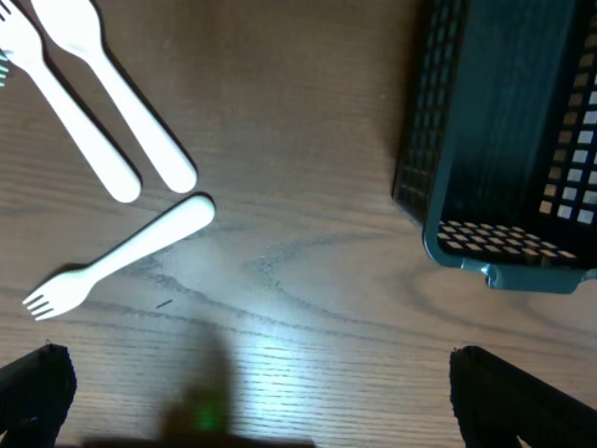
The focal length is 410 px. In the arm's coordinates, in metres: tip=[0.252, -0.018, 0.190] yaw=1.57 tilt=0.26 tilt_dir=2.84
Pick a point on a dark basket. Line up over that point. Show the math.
Dark basket: at (525, 136)
Spot straight below the gripper: (232, 213)
Offset right in the image ≈ 0.211 m
Offset up in the image ≈ 0.058 m
Image right, in the arm's axes = (cos(yaw), sin(yaw)) = (cos(1.57), sin(1.57)) = (0.001, 1.000)
Image up, in the arm's axes = (-sin(yaw), cos(yaw)) = (-1.000, 0.001)
Move = offset right * image right + offset up * image up = 0.211 * (0.001, 1.000) + 0.058 * (-1.000, 0.001) = (-0.058, 0.211) m
New position = tip + move = (0.252, -0.018) + (-0.058, 0.211) = (0.194, 0.193) m
Distance to move = sqrt((-0.058)^2 + 0.211^2) = 0.219 m
Lined up already (within 0.02 m)? 0.219 >= 0.02, so no
